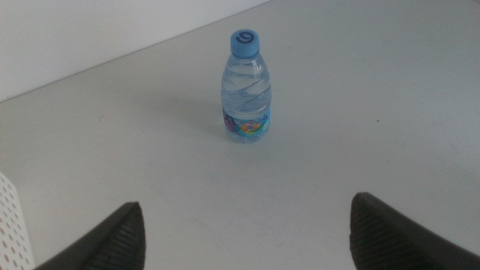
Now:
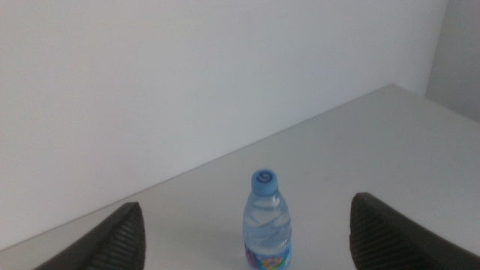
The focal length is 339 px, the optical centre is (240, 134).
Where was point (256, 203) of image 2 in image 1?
[235, 67]
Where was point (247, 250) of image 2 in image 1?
[226, 115]
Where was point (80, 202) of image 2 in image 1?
[48, 68]
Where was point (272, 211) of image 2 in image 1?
[252, 76]
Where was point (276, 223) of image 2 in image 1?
[256, 88]
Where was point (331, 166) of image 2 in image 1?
[317, 39]
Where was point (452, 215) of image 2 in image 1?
[432, 90]
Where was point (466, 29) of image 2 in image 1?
out of view
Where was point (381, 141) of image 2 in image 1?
[372, 15]
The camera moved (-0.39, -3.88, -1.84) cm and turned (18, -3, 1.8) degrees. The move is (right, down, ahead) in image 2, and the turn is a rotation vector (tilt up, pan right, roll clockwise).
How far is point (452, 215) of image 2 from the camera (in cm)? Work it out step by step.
Match in image 1: (432, 90)
Lens distortion: small
With the camera's turn undone = (432, 90) rotated by (-18, 3, -1.8) degrees = (458, 191)
Disparity in y = 191 - 215 = -24 px
Pixels from centre = 191 - 134 = 57 px
Depth = (focal length × move down - pixels from centre × move ahead) / disparity = (339 × (-3.88) - 57 × (-1.84)) / (-24) = (-1315.32 - (-104.88)) / (-24) = -1210.44 / (-24) = 50.4 cm
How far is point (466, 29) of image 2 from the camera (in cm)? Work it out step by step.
Match in image 1: out of view, so can't triangulate
Estimated depth ≈ 80.9 cm
